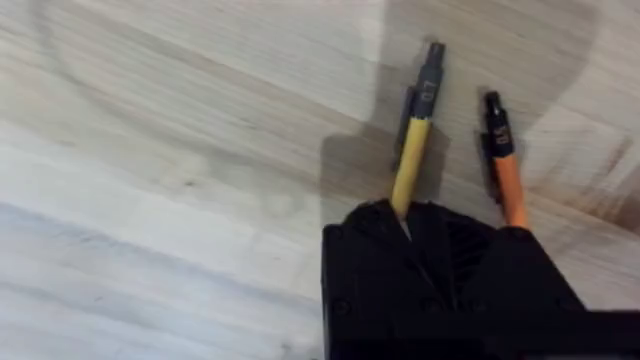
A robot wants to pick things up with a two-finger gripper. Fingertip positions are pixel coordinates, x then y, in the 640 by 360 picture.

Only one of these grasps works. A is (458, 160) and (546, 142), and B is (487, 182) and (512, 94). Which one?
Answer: A

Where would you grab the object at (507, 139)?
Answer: [[468, 161], [535, 141]]

